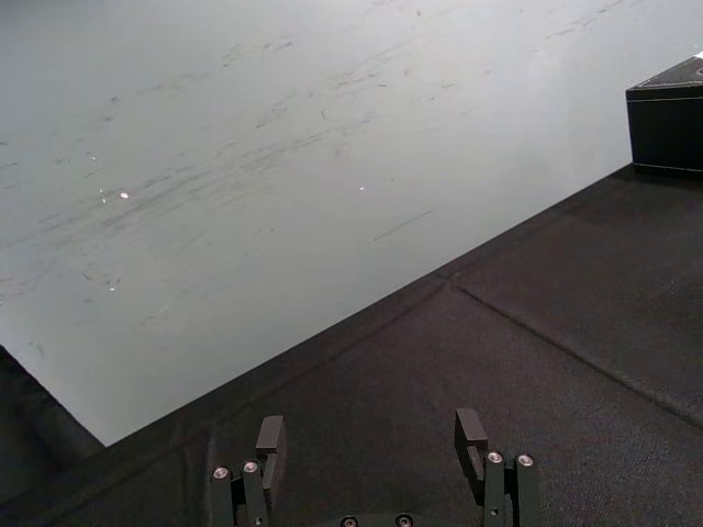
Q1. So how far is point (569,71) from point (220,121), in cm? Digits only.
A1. 56.0

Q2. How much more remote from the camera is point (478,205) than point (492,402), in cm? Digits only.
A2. 41.8

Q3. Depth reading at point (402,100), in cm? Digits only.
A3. 66.1

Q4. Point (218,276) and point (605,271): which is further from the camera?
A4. point (218,276)

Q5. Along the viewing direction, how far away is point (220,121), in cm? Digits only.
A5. 62.6

